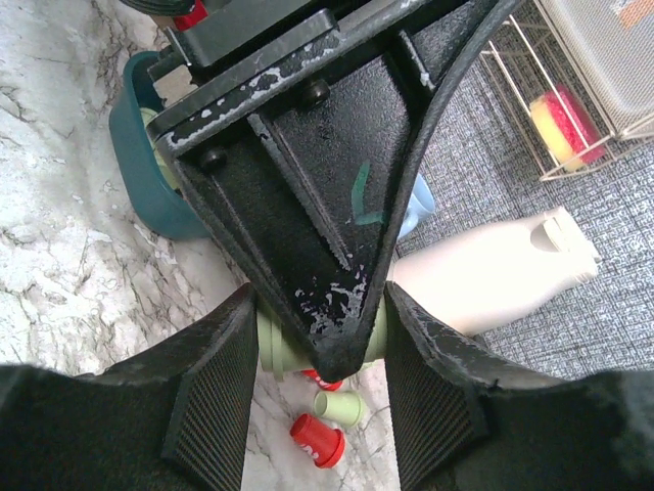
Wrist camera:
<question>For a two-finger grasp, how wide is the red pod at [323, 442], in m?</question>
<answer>0.029 m</answer>
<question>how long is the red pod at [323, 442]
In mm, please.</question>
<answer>51 mm</answer>
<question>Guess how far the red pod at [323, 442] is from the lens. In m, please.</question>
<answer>0.353 m</answer>
